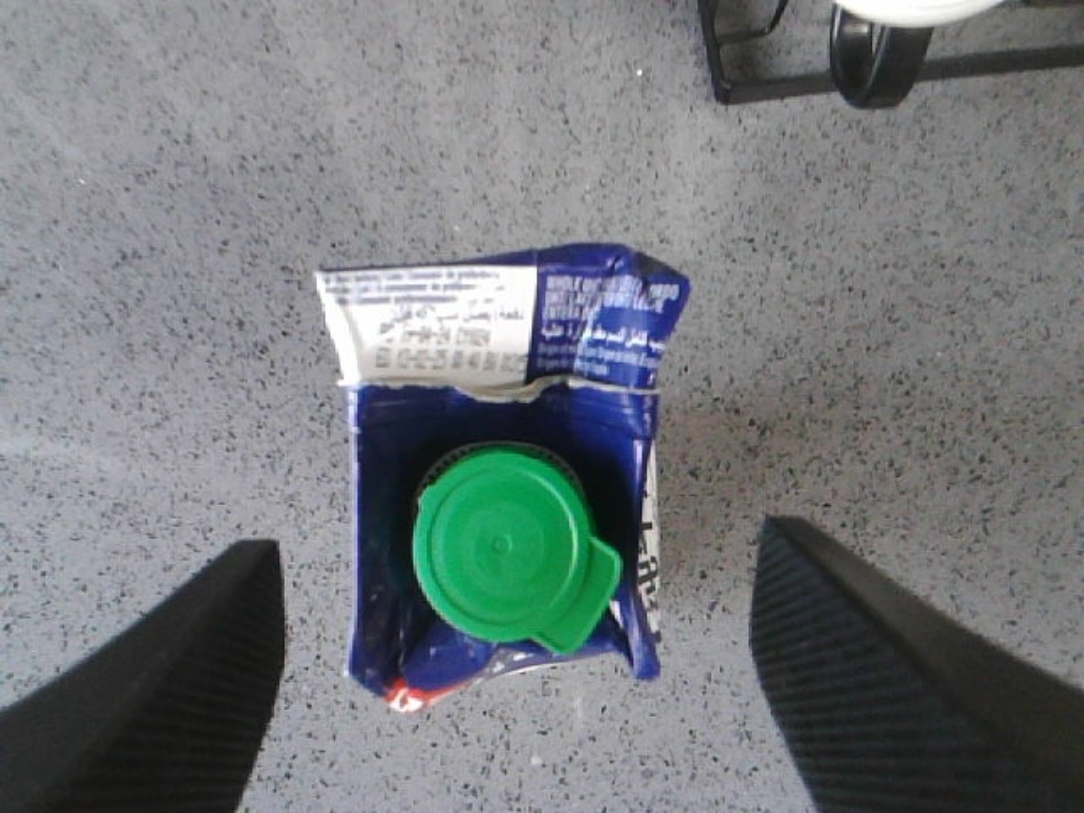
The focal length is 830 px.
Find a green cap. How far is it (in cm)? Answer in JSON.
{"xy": [503, 546], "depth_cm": 14.1}
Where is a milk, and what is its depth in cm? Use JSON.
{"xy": [510, 363], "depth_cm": 15.0}
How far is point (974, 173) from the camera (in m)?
0.366
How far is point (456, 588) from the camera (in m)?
0.141
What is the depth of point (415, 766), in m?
0.315
